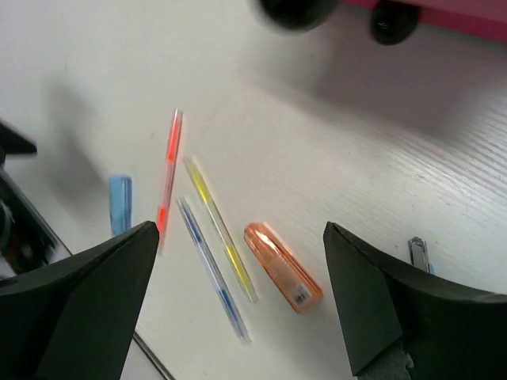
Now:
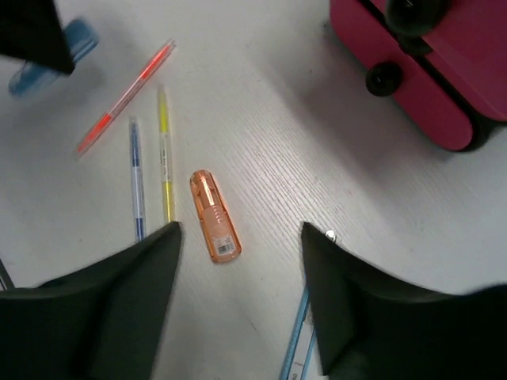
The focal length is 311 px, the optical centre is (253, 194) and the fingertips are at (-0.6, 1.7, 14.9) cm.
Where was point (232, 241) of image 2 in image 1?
[306, 289]
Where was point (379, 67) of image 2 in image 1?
[379, 8]
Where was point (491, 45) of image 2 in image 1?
out of view
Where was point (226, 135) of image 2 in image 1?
[260, 175]
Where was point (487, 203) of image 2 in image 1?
out of view
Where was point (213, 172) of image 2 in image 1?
[263, 219]
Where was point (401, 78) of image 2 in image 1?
[415, 4]
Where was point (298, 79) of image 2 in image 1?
[301, 73]
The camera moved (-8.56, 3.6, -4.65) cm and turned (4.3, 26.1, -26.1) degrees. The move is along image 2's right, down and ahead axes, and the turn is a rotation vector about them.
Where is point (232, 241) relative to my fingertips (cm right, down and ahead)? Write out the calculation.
In image 1: (306, 289)
Lens distortion: small
Without the rotation = (306, 289) rotated by (-4.3, -26.1, 26.1) degrees = (107, 302)
Disparity in x = 107 − 232 = -125 px
Pixels from centre = 107 − 253 = -146 px
Depth = (focal length × move right − pixels from centre × move ahead) ÷ disparity = (311 × (-8.56) − (-146) × (-4.65)) ÷ (-125) = (-2662.16 − 678.9) ÷ (-125) = -3341.06 ÷ (-125) = 26.7 cm
Right of the camera = (x − centre x) × depth ÷ focal length = (232 − 253) × 26.7 ÷ 311 = -1.8 cm
Down from the camera = (y − centre y) × depth ÷ focal length = (241 − 194) × 26.7 ÷ 311 = 4.0 cm
From the fingertips = (right, down, depth) − fingertips = (-1.8, 4.0, 26.7) − (-0.6, 1.7, 14.9) = (-1.2, 2.3, 11.8) cm
Between the fingers? no
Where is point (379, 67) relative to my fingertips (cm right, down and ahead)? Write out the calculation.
In image 1: (379, 8)
Lens distortion: small
Without the rotation = (379, 8) rotated by (-4.3, -26.1, 26.1) degrees = (287, 90)
Disparity in x = 287 − 379 = -92 px
Pixels from centre = 287 − 253 = 34 px
Depth = (focal length × move right − pixels from centre × move ahead) ÷ disparity = (311 × (-8.56) − 34 × (-4.65)) ÷ (-92) = (-2662.16 − (-158.1)) ÷ (-92) = -2504.06 ÷ (-92) = 27.2 cm
Right of the camera = (x − centre x) × depth ÷ focal length = (379 − 253) × 27.2 ÷ 311 = 11.0 cm
Down from the camera = (y − centre y) × depth ÷ focal length = (67 − 194) × 27.2 ÷ 311 = -11.1 cm
From the fingertips = (right, down, depth) − fingertips = (11.0, -11.1, 27.2) − (-0.6, 1.7, 14.9) = (11.6, -12.8, 12.3) cm
Between the fingers? no
